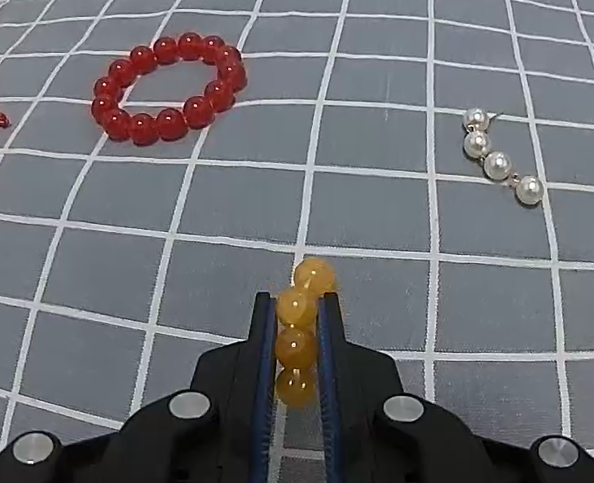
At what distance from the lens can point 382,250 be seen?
0.613ft

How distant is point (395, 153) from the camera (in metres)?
0.21

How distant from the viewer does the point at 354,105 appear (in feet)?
0.73

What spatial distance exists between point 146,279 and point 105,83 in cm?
11.1

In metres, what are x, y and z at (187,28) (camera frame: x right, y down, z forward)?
(-0.062, -0.118, 0.258)

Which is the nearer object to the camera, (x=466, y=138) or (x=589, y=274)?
(x=589, y=274)

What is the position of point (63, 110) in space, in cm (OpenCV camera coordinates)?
(-12.0, -6.5, 23.1)

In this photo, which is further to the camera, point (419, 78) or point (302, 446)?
point (419, 78)

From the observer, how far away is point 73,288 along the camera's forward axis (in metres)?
0.18

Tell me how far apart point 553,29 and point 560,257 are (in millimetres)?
156

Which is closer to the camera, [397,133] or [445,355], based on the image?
[445,355]

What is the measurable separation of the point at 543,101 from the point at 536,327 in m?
0.12

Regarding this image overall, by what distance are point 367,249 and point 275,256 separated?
3.5 cm

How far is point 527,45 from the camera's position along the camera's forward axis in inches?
9.61

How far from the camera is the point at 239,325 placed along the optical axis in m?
0.18

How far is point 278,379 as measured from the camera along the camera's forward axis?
11.8cm

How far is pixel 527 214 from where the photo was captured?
19.0cm

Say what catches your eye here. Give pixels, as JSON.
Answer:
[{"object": "yellow bead bracelet", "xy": [298, 341]}, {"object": "pearl string", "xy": [502, 158]}, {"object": "red bead bracelet", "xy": [170, 101]}]
